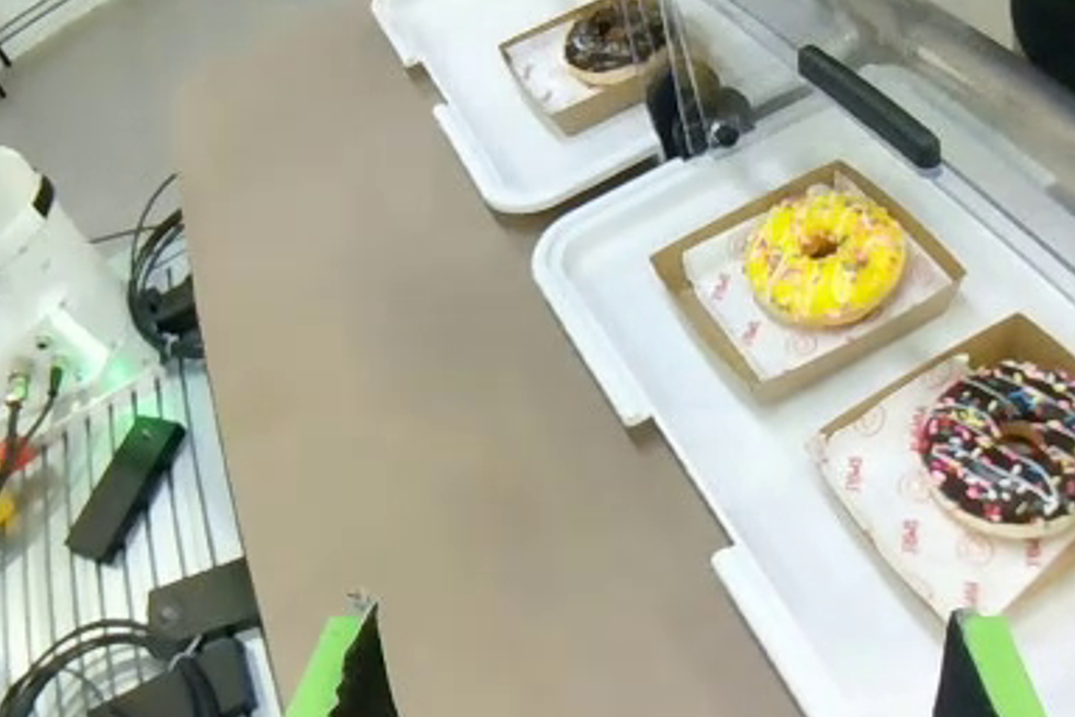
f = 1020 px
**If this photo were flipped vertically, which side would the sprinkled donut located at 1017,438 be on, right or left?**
right

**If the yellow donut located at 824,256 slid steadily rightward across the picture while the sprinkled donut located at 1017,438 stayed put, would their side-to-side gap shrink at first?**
yes

